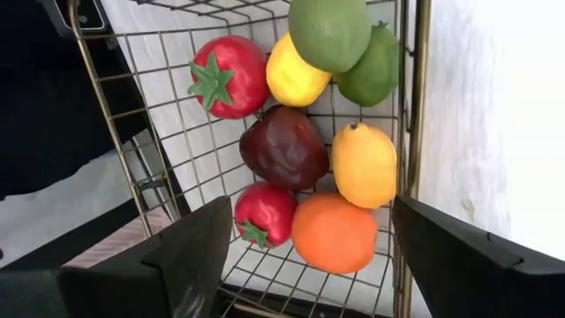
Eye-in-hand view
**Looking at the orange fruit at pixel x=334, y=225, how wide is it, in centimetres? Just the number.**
7.3

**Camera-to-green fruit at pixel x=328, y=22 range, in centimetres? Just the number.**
16.2

